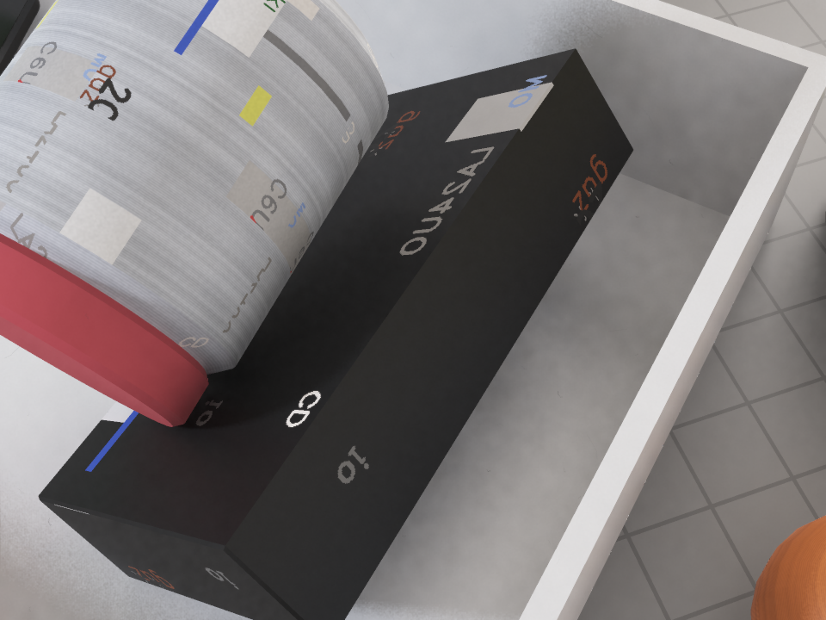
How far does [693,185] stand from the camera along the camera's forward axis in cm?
36.7

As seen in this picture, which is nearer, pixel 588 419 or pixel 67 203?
pixel 67 203

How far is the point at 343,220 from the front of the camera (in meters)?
0.30

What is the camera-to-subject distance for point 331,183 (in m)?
0.26

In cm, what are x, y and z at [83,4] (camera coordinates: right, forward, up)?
(-7.3, 23.6, 6.8)

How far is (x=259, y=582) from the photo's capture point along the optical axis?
0.731 ft

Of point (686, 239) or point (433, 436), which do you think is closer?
point (433, 436)

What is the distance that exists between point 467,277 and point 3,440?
15.9 cm

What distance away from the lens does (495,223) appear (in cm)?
27.3

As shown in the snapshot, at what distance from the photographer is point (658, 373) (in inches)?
9.88

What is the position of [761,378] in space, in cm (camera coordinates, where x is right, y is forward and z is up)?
(11.0, 33.6, -2.2)

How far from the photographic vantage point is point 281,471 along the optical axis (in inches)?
8.92

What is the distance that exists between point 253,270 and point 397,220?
0.05 meters

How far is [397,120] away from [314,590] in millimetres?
158

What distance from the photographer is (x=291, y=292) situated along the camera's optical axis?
28.6cm

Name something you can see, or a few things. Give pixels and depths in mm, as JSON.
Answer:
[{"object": "box", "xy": [359, 353], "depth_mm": 242}]

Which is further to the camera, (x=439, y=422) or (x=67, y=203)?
(x=439, y=422)

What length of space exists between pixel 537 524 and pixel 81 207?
160 mm
